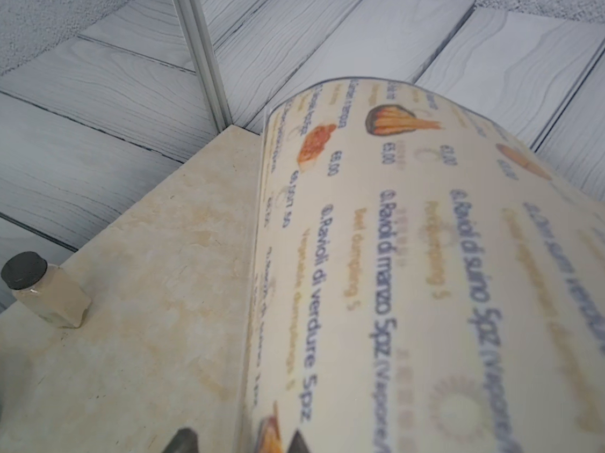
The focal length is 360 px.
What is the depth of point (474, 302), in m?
0.074
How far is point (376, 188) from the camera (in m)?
0.110
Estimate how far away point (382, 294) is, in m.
0.084
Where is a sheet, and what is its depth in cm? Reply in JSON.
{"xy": [456, 275], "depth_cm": 8.0}
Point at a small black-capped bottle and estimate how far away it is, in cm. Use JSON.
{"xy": [45, 290], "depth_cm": 40.1}
